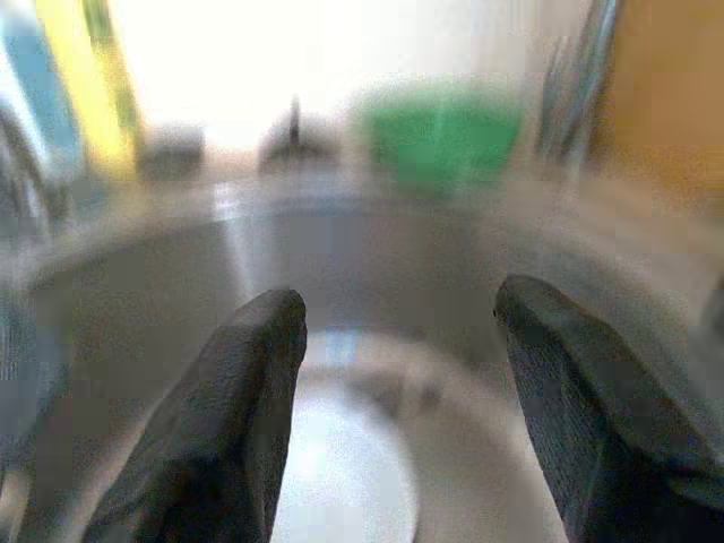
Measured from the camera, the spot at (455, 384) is 38.2 cm away.
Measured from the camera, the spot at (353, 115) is 44.2 cm away.
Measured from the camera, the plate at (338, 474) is 31.5 cm away.
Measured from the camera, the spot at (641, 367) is 6.4 cm away.
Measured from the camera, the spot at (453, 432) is 35.3 cm away.
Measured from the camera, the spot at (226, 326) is 7.6 cm away.
